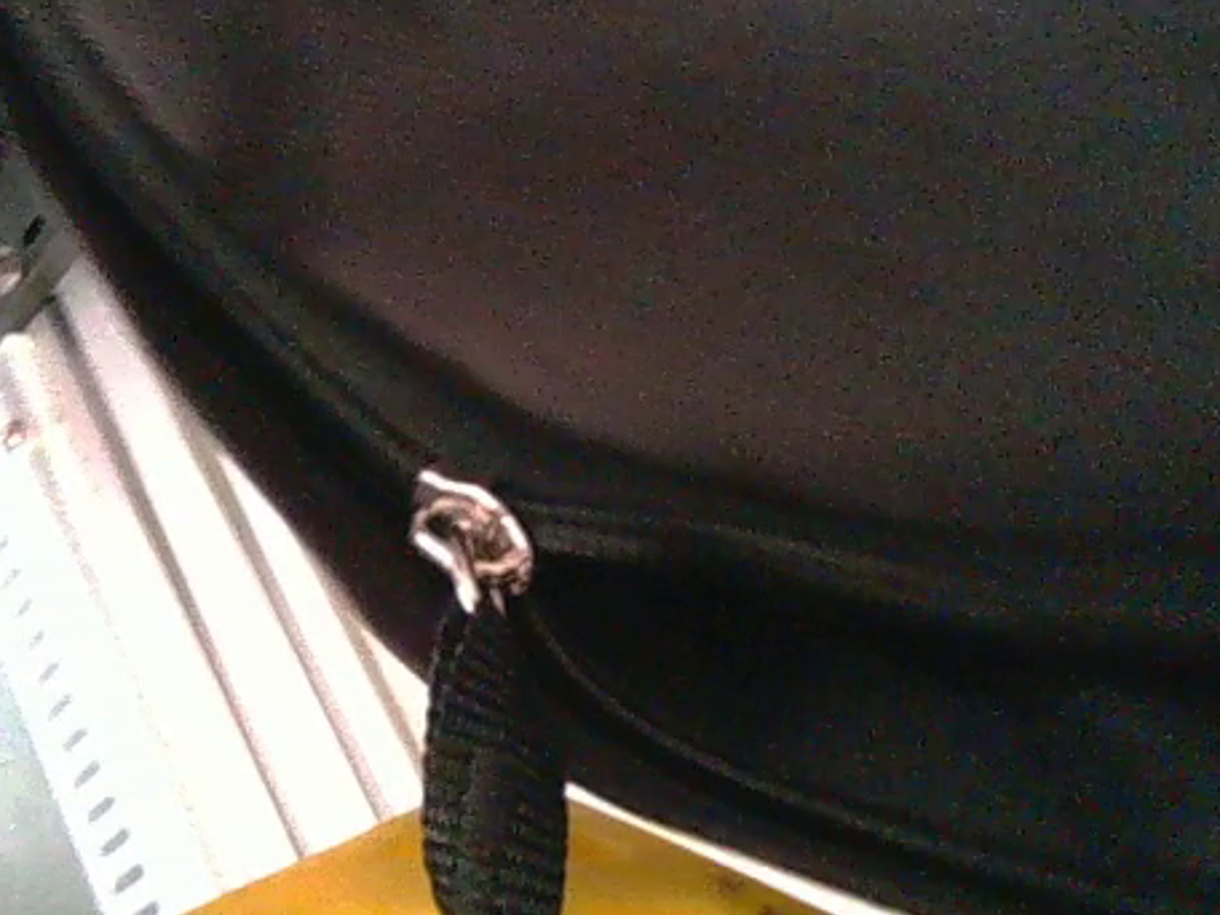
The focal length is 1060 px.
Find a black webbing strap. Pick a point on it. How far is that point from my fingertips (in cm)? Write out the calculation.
Where the fingertips would meet: at (508, 847), depth ≈ 9.3 cm
Black webbing strap: at (490, 766), depth ≈ 8.8 cm
Ahead = object depth - fingertip depth = 8.8 - 9.3 = -0.5 cm
Right of the fingertips ≈ -0.1 cm
Down from the fingertips ≈ -0.9 cm
Total distance = √(ahead² + right² + down²) = √((-0.5)² + (-0.1)² + (-0.9)²) = 1.0 cm
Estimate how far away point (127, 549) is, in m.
0.294
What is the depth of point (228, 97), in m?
0.277
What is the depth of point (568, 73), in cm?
22.2
